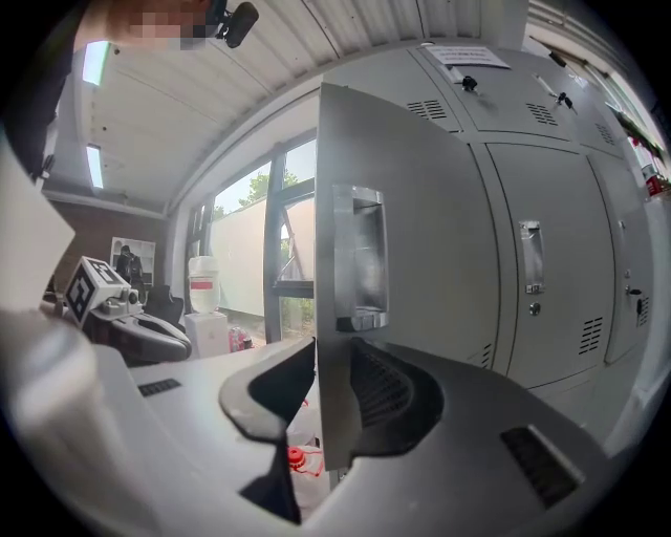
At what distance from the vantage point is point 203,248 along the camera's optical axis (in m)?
2.156

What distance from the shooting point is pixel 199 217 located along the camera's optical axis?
2.397 meters

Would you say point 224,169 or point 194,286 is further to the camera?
point 224,169

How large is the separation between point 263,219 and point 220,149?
115.6 cm

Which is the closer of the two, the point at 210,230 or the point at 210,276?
the point at 210,276

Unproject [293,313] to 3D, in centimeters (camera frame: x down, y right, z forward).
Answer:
(44.2, -38.4, 135.7)

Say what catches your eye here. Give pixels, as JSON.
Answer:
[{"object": "locker door", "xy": [408, 262]}]

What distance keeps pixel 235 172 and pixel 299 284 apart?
6.264ft

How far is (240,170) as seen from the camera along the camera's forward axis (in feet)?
5.910

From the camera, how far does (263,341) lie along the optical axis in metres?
1.475

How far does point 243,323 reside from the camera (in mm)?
1638

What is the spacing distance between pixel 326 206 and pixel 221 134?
8.019ft

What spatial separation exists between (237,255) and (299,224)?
97.1cm

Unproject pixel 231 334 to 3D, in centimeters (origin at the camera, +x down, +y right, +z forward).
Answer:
(64.9, -96.6, 123.7)

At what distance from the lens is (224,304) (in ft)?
6.056

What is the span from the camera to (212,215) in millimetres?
2169

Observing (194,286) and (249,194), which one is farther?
(249,194)

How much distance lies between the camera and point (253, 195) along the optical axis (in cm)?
167.1
